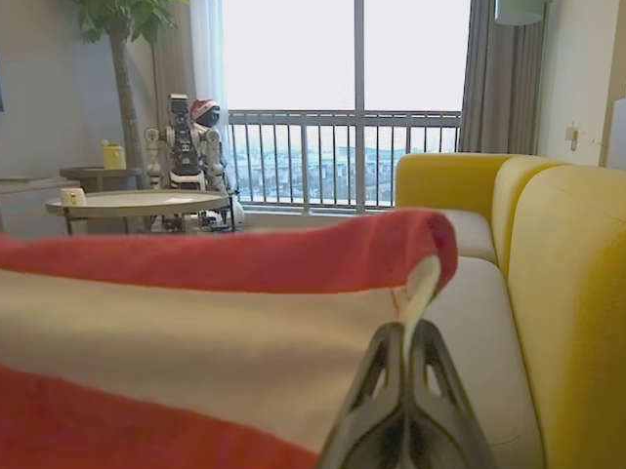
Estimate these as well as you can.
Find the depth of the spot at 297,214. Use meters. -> 4.41 metres.
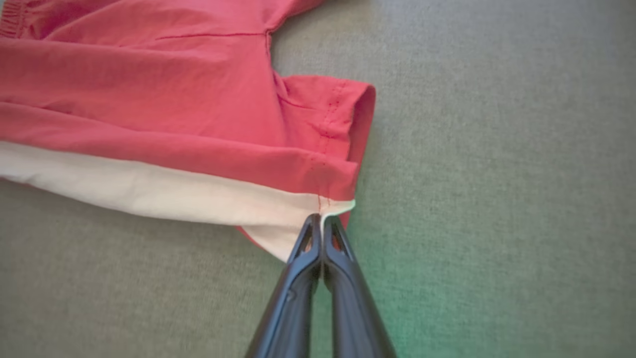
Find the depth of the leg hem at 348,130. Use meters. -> 0.14 metres.
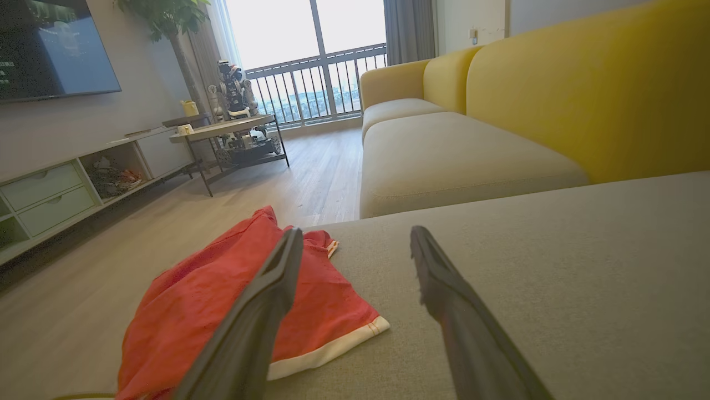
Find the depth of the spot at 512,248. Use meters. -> 0.34 metres.
